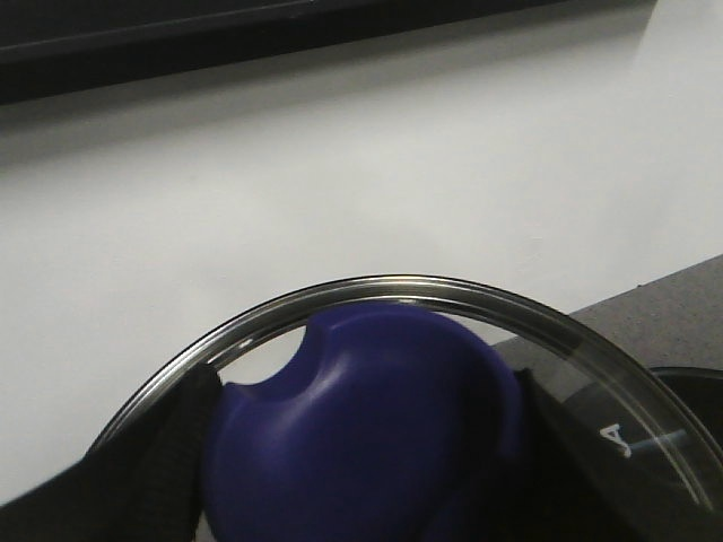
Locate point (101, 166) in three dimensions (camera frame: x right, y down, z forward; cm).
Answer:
(-14.4, -4.5, 31.0)

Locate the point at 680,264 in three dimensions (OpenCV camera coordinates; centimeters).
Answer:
(33.3, 1.7, 58.9)

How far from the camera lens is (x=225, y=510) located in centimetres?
9.6

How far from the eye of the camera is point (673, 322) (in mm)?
525

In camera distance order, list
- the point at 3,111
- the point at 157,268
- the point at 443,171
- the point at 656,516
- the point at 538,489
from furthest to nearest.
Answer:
the point at 443,171 → the point at 157,268 → the point at 3,111 → the point at 538,489 → the point at 656,516

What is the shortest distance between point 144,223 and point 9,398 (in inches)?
5.52

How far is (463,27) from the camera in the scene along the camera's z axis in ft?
1.21

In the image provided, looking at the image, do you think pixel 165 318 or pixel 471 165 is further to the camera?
pixel 471 165

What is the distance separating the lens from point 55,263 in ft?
1.06

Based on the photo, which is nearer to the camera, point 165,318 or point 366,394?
point 366,394

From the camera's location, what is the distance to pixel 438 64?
0.37 m

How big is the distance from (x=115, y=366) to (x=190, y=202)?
0.12m

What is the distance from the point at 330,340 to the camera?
11.1 cm

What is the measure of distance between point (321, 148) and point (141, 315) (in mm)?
159

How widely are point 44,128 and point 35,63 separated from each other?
0.07m

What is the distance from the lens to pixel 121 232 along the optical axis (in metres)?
0.33

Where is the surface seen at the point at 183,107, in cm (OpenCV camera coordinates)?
(-10.1, -7.9, 31.5)

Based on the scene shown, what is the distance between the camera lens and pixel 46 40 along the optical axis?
0.23m

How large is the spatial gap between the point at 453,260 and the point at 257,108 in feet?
0.67

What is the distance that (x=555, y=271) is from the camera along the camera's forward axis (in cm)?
51.1

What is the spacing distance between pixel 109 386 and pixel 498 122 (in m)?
0.33

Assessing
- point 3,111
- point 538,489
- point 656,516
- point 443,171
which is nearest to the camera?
point 656,516

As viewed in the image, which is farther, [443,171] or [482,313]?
[443,171]
